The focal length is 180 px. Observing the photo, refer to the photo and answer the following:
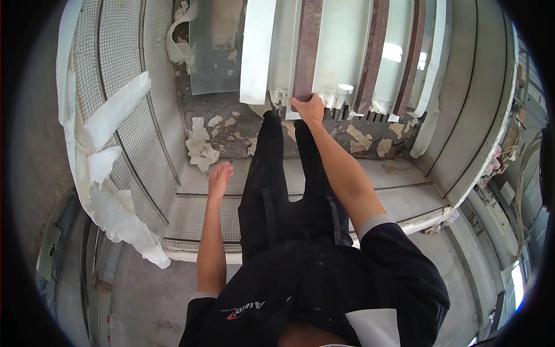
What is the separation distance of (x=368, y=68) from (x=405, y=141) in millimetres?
1103

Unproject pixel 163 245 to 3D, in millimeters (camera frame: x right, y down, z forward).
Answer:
(-597, 386, 682)

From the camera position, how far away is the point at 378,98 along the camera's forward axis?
27.46 inches

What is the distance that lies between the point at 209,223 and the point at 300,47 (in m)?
0.58

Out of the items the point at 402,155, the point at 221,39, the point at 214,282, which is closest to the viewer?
the point at 214,282

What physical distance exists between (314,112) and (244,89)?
0.807ft

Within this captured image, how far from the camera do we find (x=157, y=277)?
1.25 meters

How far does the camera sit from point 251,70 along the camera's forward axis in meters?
0.51

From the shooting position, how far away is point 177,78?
826 mm

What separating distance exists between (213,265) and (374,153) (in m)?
1.43

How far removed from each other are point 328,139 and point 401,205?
88.5 centimetres

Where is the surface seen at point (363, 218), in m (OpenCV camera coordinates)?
(0.144, 0.090, 0.286)

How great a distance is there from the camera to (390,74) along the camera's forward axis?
25.05 inches

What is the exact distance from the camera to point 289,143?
122.5cm

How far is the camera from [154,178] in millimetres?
659

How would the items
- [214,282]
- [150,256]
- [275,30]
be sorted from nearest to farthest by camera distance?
1. [214,282]
2. [275,30]
3. [150,256]

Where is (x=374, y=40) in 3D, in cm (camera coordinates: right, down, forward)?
(34.2, -47.9, 46.8)

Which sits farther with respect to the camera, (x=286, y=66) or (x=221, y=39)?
(x=221, y=39)

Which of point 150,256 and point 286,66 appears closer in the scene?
point 286,66

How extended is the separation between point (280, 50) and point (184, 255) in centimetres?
99.4

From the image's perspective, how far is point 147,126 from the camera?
612mm

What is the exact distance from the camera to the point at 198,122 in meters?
1.02

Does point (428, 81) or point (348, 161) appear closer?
point (348, 161)
